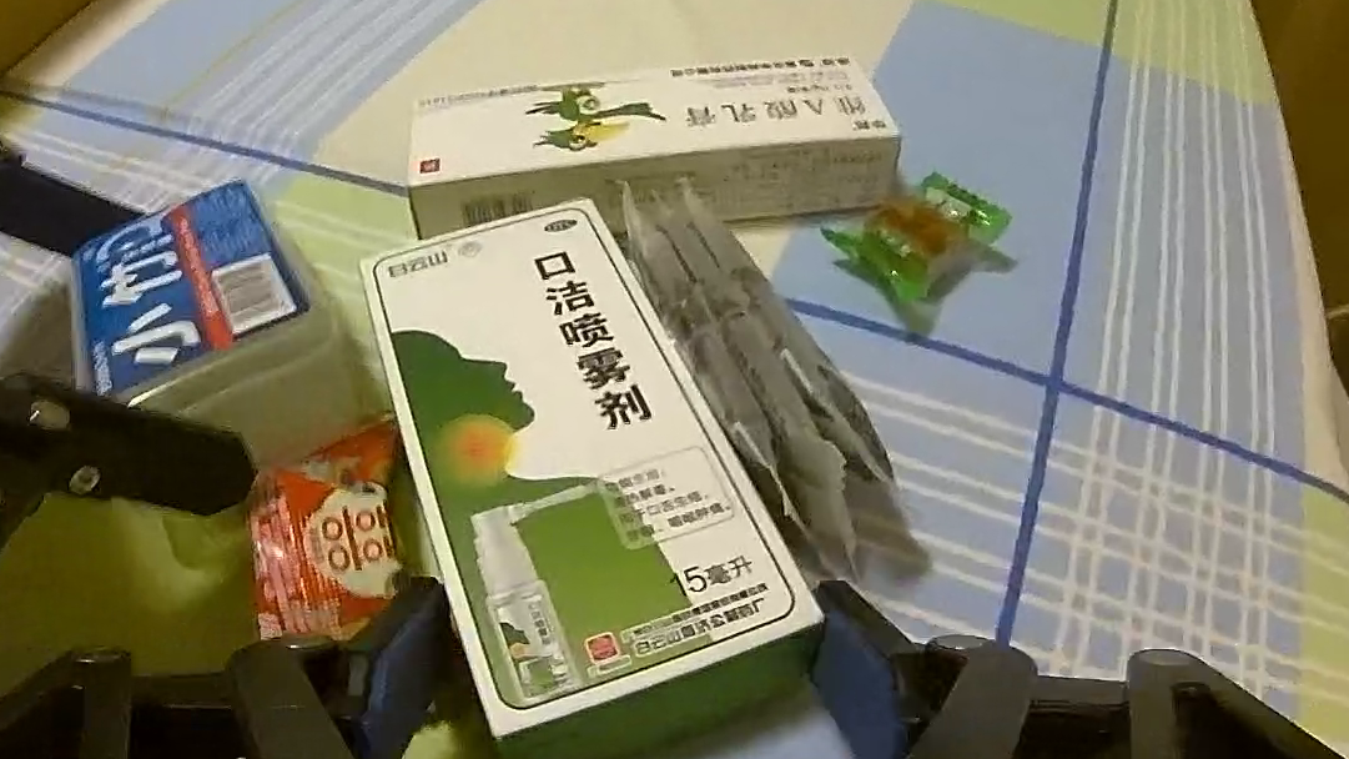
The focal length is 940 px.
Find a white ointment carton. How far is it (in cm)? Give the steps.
Location: (657, 150)
Endpoints: (408, 172), (897, 130)
Size in pixels = sqrt((897 - 408)^2 + (172 - 130)^2) = 491 px
Real size: about 12.6 cm
Distance from the camera = focal length * real size / size in pixels = 940 * 12.6 / 491 = 24.1 cm
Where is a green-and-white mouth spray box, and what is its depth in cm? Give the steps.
Location: (582, 462)
Endpoints: (421, 505), (708, 408)
Size in pixels = sqrt((708 - 421)^2 + (505 - 408)^2) = 303 px
Real size: about 5.5 cm
Distance from the camera = focal length * real size / size in pixels = 940 * 5.5 / 303 = 17.1 cm
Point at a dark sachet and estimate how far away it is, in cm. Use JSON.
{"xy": [756, 362], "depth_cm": 17.5}
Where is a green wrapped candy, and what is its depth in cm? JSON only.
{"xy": [925, 244], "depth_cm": 22.2}
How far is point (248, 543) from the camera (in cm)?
18.8
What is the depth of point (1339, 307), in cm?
60.1
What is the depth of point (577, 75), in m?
0.297
